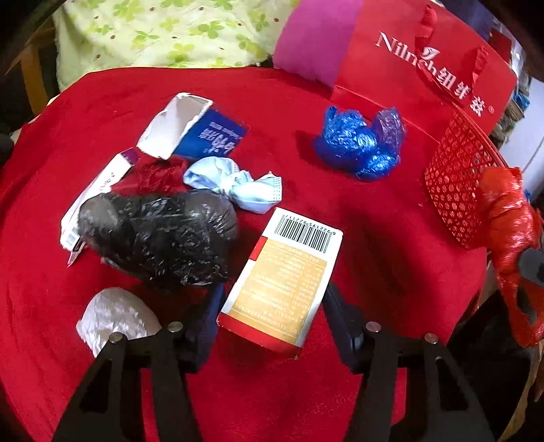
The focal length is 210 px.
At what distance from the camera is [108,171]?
0.133 metres

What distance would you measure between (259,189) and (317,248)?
74 mm

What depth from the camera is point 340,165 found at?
20.5 cm

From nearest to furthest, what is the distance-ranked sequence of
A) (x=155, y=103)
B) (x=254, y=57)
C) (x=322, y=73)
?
(x=155, y=103), (x=322, y=73), (x=254, y=57)

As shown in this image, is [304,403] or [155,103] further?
[155,103]

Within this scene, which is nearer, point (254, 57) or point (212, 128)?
point (212, 128)

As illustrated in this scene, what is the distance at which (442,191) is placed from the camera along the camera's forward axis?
19.9 centimetres

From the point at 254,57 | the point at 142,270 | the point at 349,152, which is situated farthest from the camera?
the point at 254,57

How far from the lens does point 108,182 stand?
13.5 centimetres

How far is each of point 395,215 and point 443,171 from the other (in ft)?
0.391

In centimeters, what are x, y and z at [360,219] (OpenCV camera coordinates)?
(8.2, -1.2, 17.9)

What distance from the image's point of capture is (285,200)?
0.180 metres

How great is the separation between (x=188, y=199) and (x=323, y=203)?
0.116m

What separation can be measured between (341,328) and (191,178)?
148mm

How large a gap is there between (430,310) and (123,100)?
611 mm

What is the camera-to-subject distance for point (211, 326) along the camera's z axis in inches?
3.27

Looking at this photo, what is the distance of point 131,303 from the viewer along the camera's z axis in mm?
106

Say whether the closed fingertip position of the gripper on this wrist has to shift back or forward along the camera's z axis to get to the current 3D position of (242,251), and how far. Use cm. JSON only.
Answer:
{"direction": "forward", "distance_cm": 2.2}

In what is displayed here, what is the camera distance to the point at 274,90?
1.132 ft

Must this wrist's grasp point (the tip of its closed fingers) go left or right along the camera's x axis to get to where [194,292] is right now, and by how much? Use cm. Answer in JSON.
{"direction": "left", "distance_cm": 5.4}

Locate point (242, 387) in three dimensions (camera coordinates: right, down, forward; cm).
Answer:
(-1.8, 9.4, 9.9)

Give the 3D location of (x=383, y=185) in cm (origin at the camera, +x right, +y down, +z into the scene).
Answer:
(12.9, -5.4, 21.2)

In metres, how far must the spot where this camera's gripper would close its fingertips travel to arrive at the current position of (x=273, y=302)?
0.035

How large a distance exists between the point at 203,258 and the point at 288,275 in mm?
57

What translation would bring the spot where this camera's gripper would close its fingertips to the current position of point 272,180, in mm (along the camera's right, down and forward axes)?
(1, -77, 38)

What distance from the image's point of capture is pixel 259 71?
45.2cm

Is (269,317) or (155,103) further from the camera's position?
(155,103)
